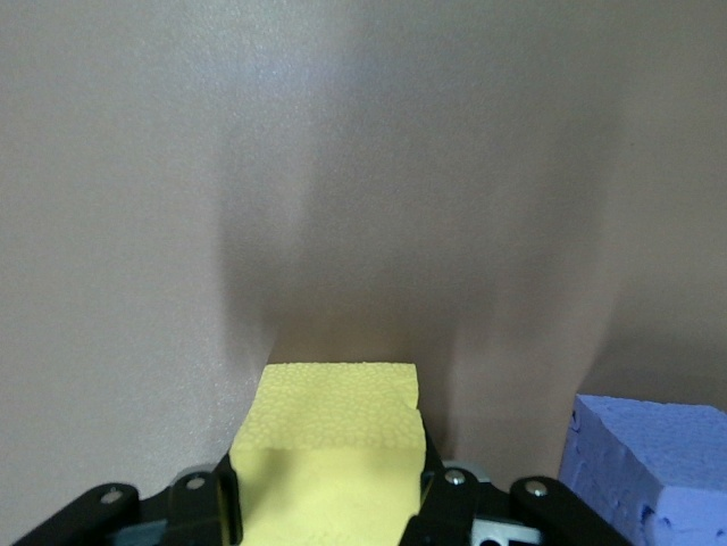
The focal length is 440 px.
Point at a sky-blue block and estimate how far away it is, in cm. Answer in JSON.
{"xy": [644, 463], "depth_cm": 14.2}
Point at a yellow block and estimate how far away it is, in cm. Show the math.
Pixel: (326, 452)
Edges: (231, 454), (424, 454)
Size in the image = 424 − 231 = 193 px
Real size ≈ 5.2 cm
Depth = focal length × real size ÷ size in the image = 440 × 5.2 ÷ 193 = 11.9 cm
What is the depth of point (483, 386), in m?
0.18
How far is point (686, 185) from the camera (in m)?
0.17
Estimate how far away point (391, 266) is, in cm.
17.3
